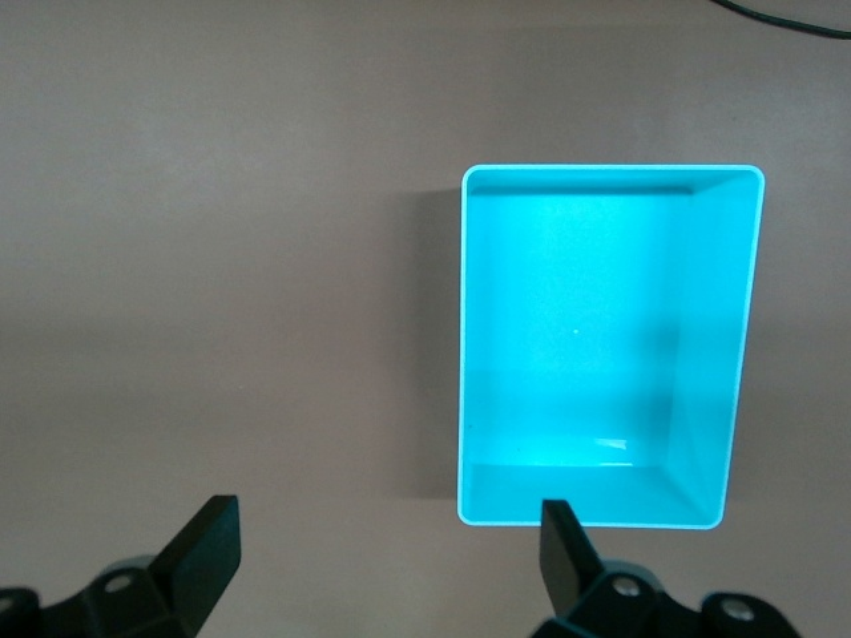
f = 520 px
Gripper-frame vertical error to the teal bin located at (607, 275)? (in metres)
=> 0.06 m up
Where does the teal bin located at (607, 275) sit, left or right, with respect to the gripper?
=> Right
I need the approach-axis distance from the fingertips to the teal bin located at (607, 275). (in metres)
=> 0.33 m
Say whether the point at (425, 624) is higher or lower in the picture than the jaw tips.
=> Lower
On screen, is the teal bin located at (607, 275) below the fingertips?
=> No
